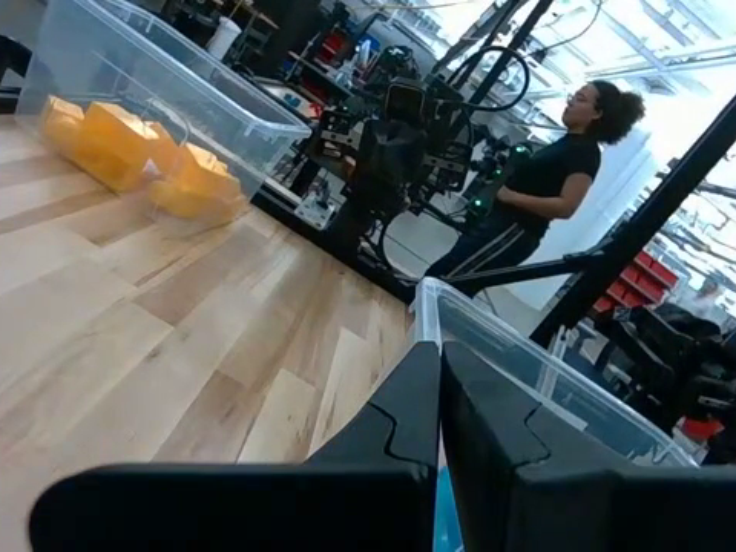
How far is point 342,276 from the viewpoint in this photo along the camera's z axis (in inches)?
27.54

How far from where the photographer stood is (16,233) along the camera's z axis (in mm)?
376

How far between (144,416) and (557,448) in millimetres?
296

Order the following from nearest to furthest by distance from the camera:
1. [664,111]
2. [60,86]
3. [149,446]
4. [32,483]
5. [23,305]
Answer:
[32,483] < [149,446] < [23,305] < [60,86] < [664,111]

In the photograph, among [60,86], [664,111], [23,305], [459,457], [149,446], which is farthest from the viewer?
[664,111]

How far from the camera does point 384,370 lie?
53.3 cm

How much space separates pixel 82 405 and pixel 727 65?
4971 millimetres

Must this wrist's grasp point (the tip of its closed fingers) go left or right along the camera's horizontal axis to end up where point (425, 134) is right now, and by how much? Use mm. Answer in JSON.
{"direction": "right", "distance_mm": 53}

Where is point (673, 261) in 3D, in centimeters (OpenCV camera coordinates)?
(295.2, -14.2, 460.0)

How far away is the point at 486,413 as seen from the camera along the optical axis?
71 mm

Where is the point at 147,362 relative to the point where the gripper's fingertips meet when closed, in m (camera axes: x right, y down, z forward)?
(-0.165, 0.039, 0.234)

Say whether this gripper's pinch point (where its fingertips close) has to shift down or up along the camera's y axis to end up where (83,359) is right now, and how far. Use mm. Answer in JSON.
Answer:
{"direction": "down", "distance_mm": 32}

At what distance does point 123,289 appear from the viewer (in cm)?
39.6

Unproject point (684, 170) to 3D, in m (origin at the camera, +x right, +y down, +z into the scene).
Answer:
(0.454, -0.151, 0.683)

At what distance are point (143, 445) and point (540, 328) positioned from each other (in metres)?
0.64

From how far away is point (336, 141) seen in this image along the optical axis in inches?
23.59

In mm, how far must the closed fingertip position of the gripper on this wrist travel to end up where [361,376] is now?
394

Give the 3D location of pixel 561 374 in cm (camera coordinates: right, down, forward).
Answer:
(13.8, 7.0, 34.5)

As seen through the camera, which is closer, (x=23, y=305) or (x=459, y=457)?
(x=459, y=457)

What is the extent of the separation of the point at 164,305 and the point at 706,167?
28.33 inches

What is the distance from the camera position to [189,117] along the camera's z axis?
47.3 cm

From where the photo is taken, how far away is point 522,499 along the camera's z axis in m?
0.06

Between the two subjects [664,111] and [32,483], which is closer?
[32,483]

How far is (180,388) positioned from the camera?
339 mm

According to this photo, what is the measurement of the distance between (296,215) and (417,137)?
245mm

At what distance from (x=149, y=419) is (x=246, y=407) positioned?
0.238 ft
